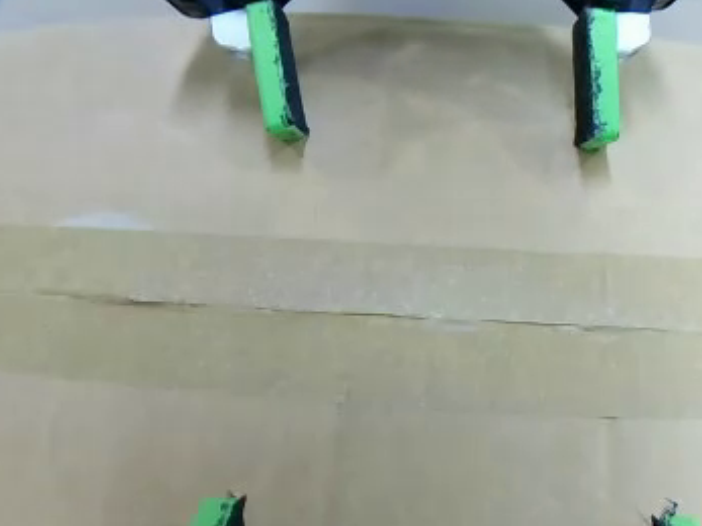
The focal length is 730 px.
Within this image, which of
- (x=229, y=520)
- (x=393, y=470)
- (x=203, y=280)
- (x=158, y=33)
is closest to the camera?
(x=229, y=520)

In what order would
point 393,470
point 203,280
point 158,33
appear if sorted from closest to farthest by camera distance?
point 393,470 → point 203,280 → point 158,33

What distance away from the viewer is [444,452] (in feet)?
0.524

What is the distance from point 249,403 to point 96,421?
0.039 m

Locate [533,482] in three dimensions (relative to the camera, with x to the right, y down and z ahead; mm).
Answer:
(40, 48, 154)

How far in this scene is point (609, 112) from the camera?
0.197 metres

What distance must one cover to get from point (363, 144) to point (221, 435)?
97mm

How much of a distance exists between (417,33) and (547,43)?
0.045 meters

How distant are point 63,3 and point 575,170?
40.2 cm

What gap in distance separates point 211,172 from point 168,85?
47 millimetres

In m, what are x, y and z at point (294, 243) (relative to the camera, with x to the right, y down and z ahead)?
(-0.015, -0.005, 0.197)

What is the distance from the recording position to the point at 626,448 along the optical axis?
0.157 metres

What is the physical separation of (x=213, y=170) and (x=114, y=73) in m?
0.067

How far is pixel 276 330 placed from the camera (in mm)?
181

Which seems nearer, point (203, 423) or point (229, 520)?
point (229, 520)

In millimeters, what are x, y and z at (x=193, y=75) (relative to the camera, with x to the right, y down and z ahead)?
(-54, -64, 242)

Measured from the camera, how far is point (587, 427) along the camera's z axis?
0.527 feet

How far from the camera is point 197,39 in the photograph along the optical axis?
0.837 feet

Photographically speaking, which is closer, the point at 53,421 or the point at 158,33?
the point at 53,421

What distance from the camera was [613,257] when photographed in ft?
0.617

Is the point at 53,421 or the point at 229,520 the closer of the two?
the point at 229,520

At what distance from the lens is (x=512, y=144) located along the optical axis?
0.214m

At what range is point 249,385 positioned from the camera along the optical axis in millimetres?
173
